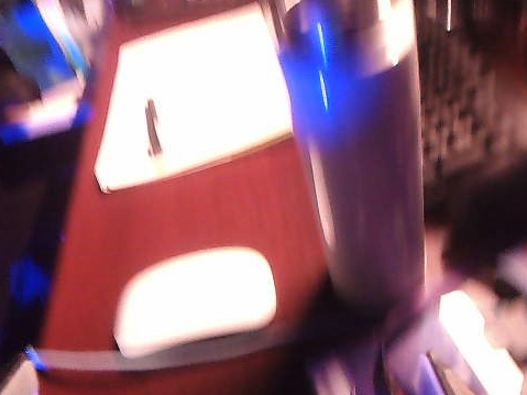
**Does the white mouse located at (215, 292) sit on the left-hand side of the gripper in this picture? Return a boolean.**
true

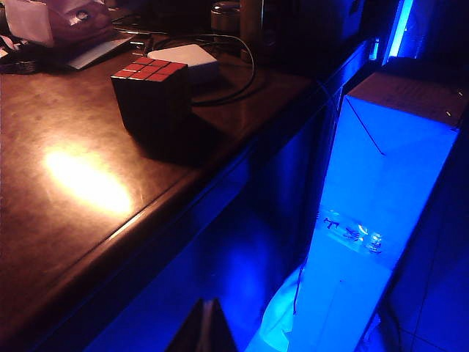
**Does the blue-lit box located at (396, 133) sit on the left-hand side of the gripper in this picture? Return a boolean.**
false

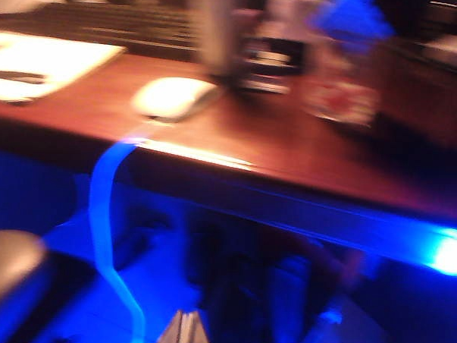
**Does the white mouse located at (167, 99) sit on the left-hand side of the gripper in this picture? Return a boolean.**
true

